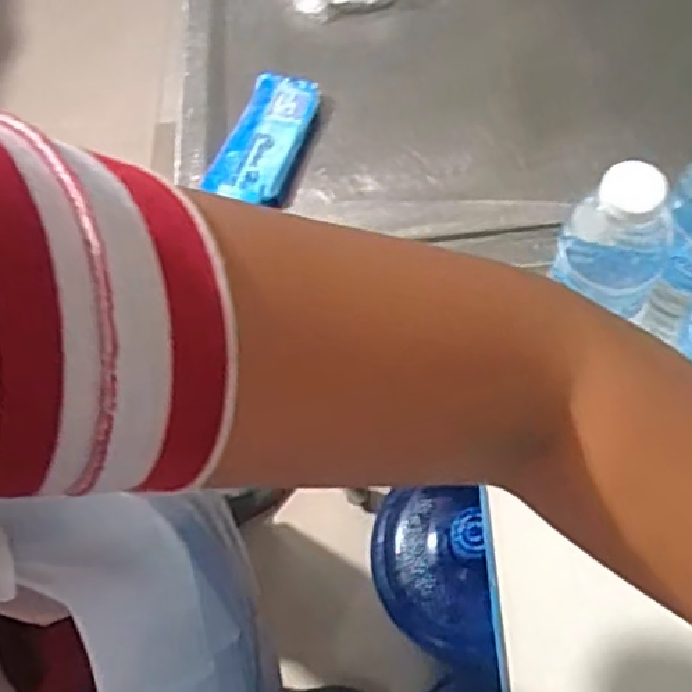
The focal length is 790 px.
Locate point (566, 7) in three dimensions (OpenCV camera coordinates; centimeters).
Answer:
(18.9, -28.5, 63.8)

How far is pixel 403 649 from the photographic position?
1.226 m

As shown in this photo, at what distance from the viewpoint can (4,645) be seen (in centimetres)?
22.2

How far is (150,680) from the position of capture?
30.7 cm

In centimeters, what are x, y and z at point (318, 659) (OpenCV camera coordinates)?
(-3.1, 49.4, 128.9)

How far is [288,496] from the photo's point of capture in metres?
1.384

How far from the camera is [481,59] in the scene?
0.650 metres

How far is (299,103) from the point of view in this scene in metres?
0.617

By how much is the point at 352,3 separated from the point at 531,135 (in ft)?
0.626

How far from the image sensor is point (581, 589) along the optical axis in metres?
0.489

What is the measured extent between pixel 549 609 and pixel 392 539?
518 millimetres

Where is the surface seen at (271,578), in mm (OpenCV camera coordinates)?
(-112, 387, 1366)

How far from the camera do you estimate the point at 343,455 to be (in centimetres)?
22.7

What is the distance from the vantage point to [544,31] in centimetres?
63.3
